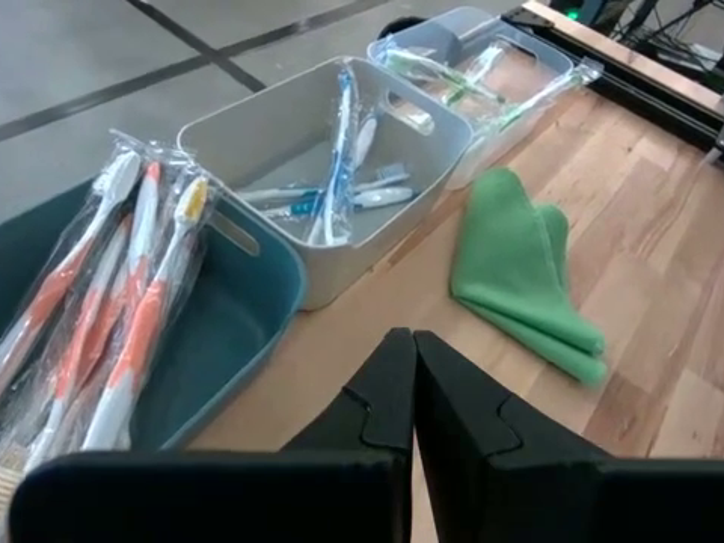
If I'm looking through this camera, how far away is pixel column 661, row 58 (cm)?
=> 226.7
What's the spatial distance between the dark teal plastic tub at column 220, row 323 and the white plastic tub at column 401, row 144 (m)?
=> 0.220
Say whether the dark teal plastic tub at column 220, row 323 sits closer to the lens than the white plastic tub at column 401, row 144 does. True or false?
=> true
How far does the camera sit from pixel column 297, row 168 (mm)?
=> 425
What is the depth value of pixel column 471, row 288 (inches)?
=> 14.9
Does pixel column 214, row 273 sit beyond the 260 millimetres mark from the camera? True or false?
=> true
